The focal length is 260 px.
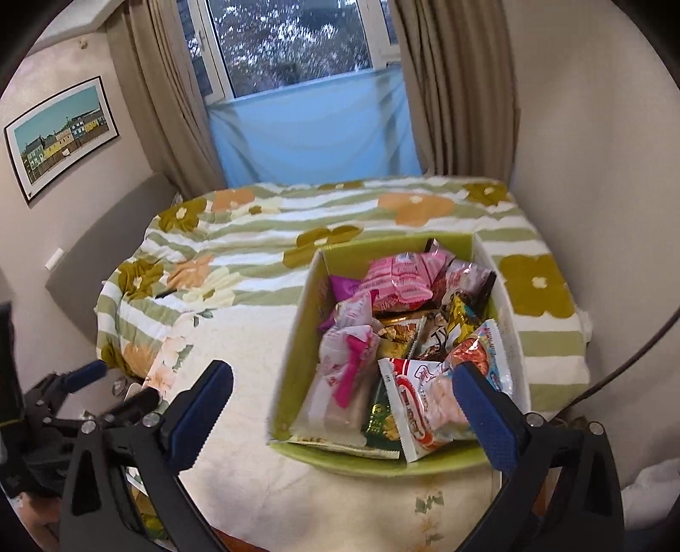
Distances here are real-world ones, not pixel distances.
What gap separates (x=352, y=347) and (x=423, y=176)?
120.4 centimetres

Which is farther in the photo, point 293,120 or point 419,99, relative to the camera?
point 293,120

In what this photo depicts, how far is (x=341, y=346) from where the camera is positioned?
24.7cm

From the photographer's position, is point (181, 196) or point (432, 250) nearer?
point (432, 250)

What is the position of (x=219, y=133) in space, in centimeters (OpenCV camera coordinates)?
(-79.5, -102.2, 133.2)

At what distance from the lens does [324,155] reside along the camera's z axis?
4.667ft

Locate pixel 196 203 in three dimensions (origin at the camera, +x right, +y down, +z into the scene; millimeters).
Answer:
(-806, -489, 1226)

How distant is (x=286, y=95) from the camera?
116.1 cm

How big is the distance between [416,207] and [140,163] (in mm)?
1754

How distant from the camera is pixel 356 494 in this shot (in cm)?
25.3

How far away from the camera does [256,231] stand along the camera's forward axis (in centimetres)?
106.2

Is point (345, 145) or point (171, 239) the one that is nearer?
point (171, 239)

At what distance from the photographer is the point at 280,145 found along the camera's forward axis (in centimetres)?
139.7

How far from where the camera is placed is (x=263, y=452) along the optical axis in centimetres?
31.3

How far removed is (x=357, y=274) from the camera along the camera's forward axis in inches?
16.45

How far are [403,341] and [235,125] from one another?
65.35 inches

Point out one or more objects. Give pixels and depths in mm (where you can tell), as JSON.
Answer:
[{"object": "pink-and-white packet", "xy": [349, 357], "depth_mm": 251}, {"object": "window", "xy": [298, 43]}, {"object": "red-and-white packet", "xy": [421, 408], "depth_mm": 203}]

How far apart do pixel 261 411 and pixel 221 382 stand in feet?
1.02
